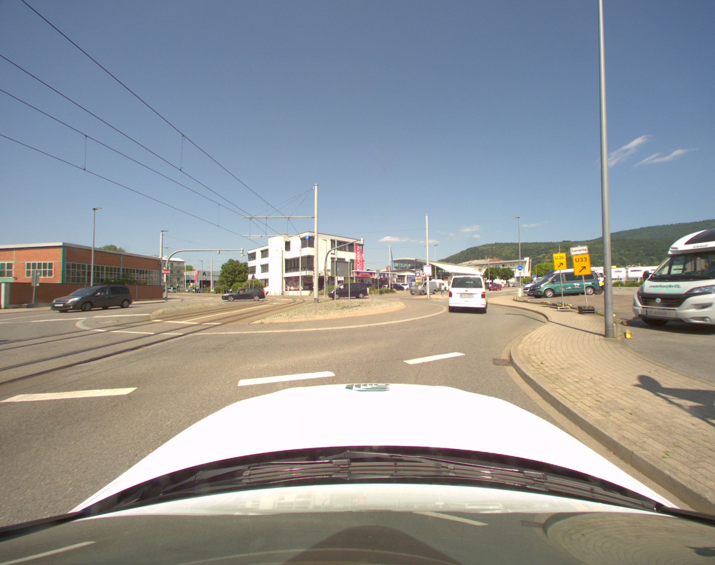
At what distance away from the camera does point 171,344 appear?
7312 mm

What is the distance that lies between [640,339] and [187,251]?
39.7 metres

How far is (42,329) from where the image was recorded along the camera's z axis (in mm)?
10789

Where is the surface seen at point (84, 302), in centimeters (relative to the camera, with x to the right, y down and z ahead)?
(-1816, 133, 1851)

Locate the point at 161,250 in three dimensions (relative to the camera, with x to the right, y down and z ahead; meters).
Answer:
(-28.21, -4.57, 39.64)

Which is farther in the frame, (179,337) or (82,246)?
(82,246)

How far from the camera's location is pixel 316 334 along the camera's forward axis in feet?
27.5

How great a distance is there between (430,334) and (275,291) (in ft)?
167

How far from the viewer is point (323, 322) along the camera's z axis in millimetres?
10761

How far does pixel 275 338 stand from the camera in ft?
25.7

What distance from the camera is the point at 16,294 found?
21.2m

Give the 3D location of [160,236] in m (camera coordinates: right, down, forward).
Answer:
(-28.28, -6.51, 39.71)

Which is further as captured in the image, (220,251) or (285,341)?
(220,251)

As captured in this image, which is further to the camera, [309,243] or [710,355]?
[309,243]

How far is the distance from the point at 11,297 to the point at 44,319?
12.1 meters

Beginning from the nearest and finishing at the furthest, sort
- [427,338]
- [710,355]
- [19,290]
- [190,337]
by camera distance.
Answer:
[710,355] → [427,338] → [190,337] → [19,290]

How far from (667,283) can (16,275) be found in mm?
44618

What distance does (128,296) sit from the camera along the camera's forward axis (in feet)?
70.5

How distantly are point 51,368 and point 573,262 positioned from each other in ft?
55.4

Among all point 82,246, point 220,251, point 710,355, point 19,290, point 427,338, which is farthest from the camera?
point 220,251

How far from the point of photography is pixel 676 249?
7.52 meters

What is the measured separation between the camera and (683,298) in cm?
635

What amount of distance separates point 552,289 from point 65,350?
2690 centimetres
